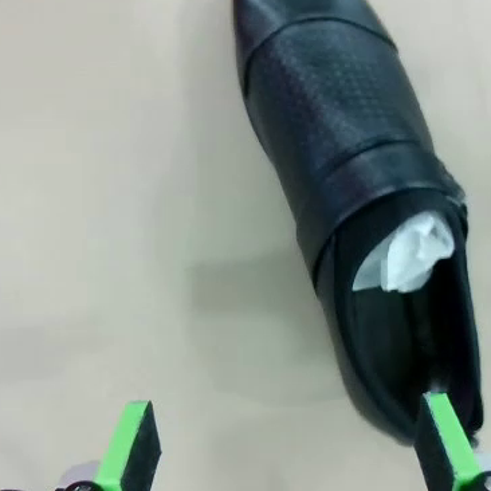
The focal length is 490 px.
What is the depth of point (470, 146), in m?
0.276
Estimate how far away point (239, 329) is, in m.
0.283
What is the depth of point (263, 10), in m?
0.209
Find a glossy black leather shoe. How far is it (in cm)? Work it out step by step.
Position in the image: (336, 113)
Edge pixels: (292, 212), (437, 159)
Apparent size = √((437 - 292)² + (212 - 159)²) = 154 px
Physical size ≈ 6.4 cm
Distance = focal length · physical size / apparent size = 490 · 6.4 / 154 = 20.4 cm
